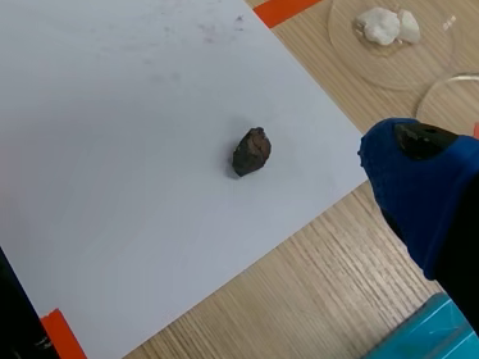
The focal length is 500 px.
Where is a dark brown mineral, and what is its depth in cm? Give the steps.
Location: (251, 151)
Endpoints: (237, 173), (265, 136)
Size in the image = √((265 - 237)² + (173 - 136)²) = 46 px
Physical size ≈ 2.6 cm
Distance from the camera = focal length · physical size / size in the image = 500 · 2.6 / 46 = 28.3 cm
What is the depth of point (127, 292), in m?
0.260
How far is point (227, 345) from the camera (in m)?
0.253
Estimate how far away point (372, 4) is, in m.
0.356
